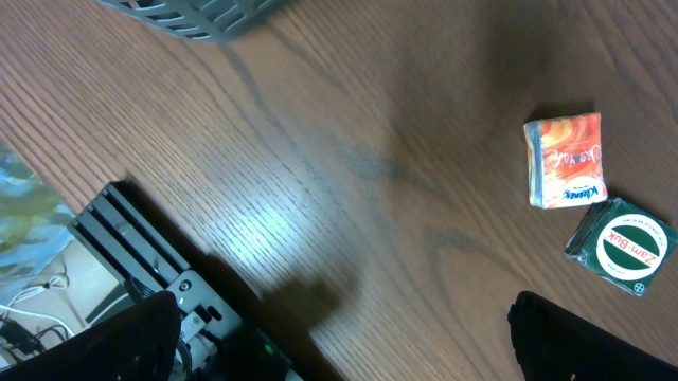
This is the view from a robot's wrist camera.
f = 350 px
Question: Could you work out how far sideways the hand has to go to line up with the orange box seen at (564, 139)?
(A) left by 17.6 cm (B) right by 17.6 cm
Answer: (B)

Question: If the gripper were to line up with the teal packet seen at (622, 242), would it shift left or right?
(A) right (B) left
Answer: (A)

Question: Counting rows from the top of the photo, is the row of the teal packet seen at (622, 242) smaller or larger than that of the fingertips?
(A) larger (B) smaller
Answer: (B)

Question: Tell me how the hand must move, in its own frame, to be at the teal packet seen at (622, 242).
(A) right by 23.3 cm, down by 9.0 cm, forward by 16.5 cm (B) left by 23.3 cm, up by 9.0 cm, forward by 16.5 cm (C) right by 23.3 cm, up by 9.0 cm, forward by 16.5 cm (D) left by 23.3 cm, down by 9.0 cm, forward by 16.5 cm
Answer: (A)

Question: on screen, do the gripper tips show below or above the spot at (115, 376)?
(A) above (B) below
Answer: (A)

